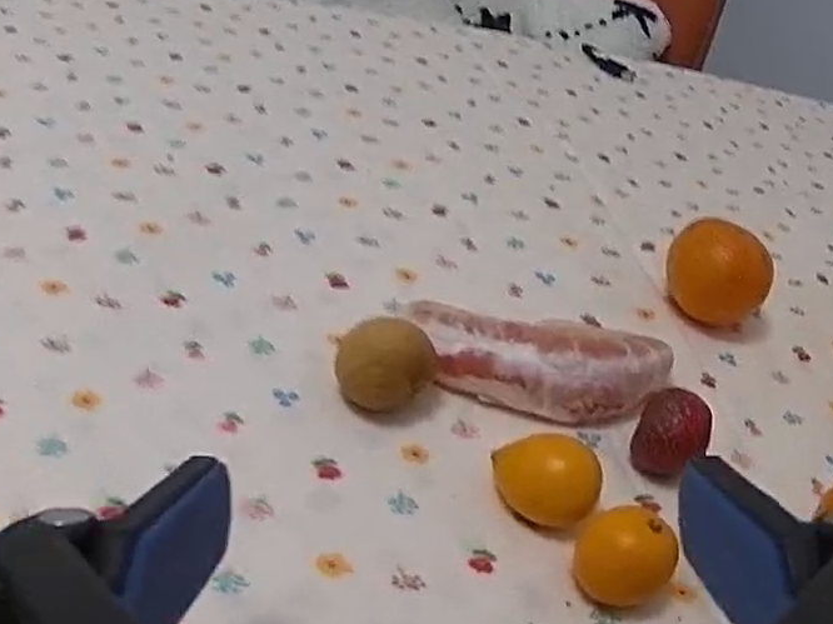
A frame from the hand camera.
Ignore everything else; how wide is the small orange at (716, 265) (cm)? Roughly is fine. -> 4 cm
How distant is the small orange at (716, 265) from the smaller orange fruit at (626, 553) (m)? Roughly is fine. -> 0.15 m
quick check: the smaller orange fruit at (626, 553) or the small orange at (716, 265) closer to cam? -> the smaller orange fruit
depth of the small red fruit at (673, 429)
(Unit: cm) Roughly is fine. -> 25 cm
